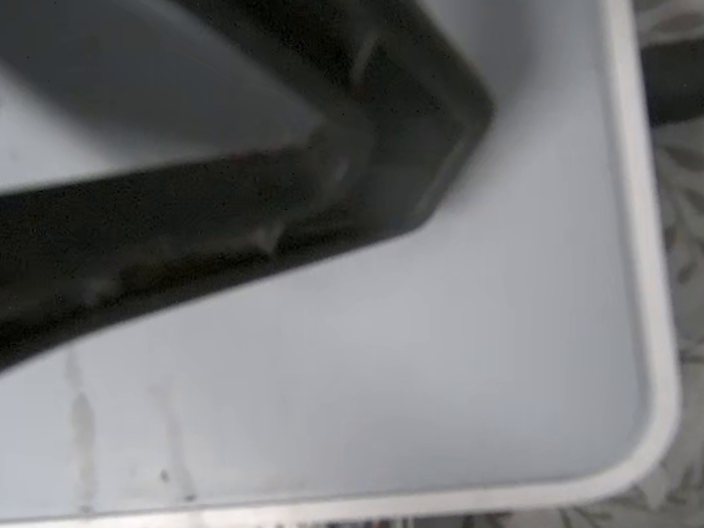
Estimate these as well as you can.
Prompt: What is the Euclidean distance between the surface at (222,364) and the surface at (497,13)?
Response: 47 millimeters

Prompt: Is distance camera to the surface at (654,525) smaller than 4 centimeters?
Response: no

